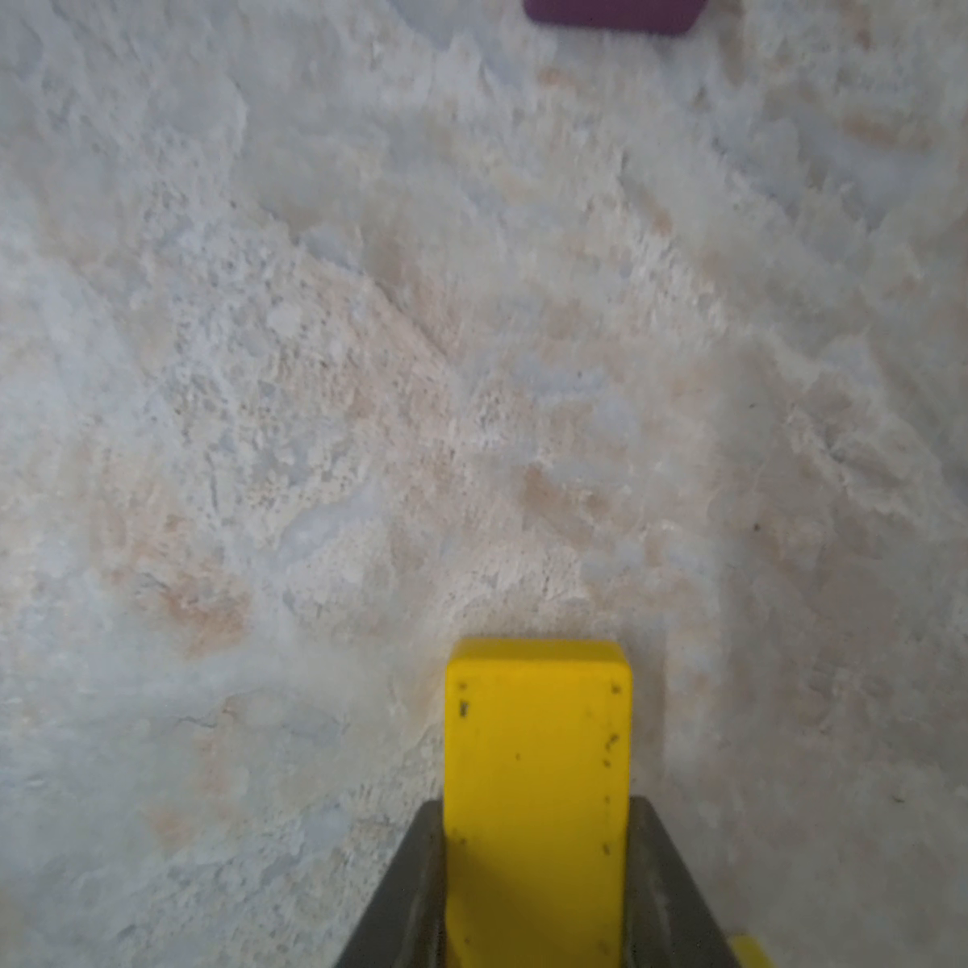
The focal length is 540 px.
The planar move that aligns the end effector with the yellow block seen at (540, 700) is 0 centimeters right and 3 centimeters up.
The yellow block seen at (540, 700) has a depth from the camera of 8 centimeters.
